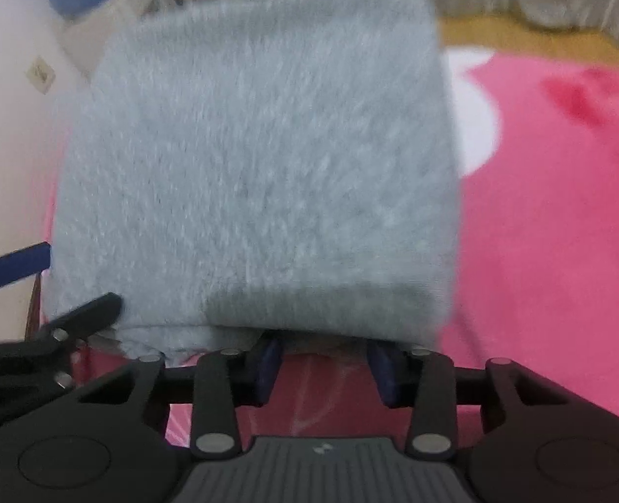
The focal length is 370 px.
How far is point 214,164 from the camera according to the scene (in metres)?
0.15

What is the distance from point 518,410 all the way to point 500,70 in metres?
0.24

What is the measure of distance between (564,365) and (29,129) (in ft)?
4.47

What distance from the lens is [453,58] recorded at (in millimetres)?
221

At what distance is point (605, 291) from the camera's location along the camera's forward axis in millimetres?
148

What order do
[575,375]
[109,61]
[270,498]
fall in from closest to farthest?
1. [270,498]
2. [575,375]
3. [109,61]

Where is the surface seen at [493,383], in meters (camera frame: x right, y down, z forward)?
(0.043, 0.031, 0.075)

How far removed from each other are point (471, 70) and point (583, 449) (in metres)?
0.24

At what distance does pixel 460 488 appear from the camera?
0.144 ft

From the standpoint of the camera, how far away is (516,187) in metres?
0.18

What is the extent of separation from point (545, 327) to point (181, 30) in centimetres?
25.0

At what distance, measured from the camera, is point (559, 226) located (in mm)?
166

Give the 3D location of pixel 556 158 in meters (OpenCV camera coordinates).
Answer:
(0.147, -0.057, 0.178)

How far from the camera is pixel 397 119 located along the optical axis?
15.0 centimetres

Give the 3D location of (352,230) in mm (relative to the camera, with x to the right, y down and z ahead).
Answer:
(17, -8, 141)

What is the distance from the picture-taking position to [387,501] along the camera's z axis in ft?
0.14

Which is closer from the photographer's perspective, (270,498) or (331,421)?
(270,498)

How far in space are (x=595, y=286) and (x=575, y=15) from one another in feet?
3.77

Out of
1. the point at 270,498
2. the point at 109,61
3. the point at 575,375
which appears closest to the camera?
the point at 270,498

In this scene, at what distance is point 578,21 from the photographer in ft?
2.41

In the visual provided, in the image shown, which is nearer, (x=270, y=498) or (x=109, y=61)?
(x=270, y=498)

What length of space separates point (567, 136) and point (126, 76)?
0.27m

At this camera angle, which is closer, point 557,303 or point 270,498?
point 270,498
